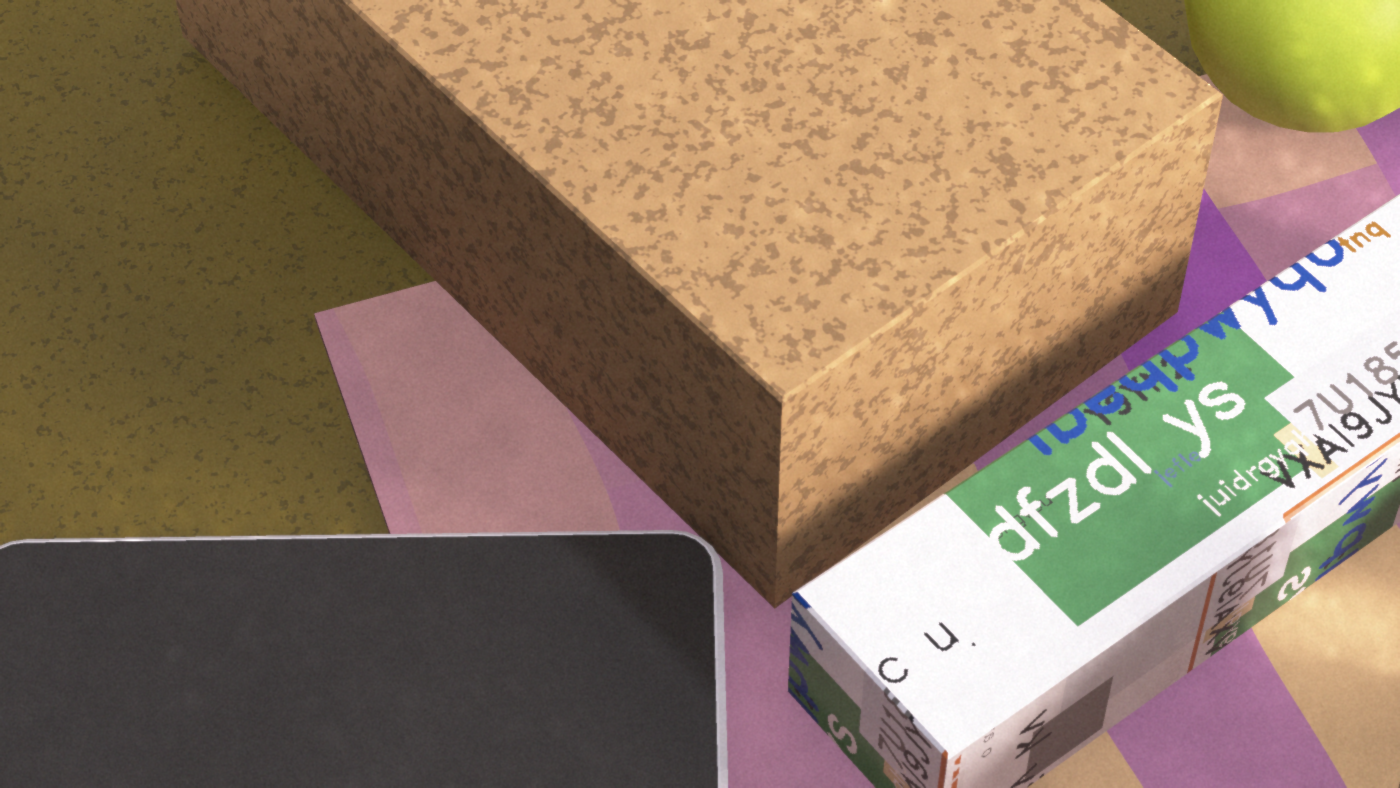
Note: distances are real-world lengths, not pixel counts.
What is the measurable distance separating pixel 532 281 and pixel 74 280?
11.9cm

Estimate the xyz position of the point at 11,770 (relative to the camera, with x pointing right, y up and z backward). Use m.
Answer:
(-0.137, -0.075, -0.585)

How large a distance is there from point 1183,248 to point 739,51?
0.109m

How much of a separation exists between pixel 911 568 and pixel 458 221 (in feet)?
0.435

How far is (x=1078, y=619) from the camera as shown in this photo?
1.870 feet

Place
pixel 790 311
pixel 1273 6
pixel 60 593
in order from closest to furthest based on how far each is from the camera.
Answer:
pixel 790 311, pixel 60 593, pixel 1273 6

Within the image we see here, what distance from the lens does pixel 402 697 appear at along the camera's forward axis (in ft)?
1.952

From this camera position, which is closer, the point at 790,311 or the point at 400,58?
the point at 790,311

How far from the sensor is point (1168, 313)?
2.166 feet

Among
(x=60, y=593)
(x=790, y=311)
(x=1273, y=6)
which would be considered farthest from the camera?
(x=1273, y=6)

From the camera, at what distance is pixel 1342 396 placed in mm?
602

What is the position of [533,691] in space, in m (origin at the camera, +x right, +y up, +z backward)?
(-0.034, -0.060, -0.596)

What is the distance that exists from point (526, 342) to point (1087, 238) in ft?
0.413

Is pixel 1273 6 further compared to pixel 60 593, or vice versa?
pixel 1273 6

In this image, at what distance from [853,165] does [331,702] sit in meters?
0.151

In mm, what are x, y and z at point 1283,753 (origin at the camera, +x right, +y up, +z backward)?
(118, -73, -597)

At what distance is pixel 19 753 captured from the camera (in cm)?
58.7

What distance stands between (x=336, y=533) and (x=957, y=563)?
140 mm

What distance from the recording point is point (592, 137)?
598 millimetres

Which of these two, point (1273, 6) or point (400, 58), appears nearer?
point (400, 58)

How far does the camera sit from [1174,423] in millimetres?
598

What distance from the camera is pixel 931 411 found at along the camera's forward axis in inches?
23.89

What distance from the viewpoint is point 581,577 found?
612 mm
